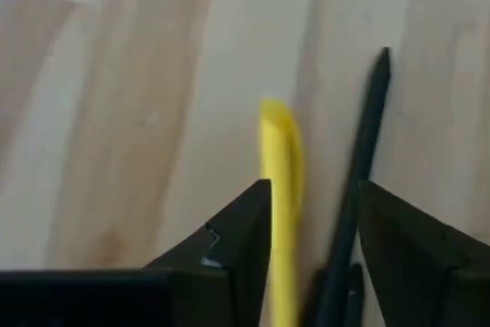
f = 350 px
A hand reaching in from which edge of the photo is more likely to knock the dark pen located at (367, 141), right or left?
Right
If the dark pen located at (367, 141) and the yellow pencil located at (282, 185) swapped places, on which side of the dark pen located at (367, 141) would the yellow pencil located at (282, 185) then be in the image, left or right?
Right
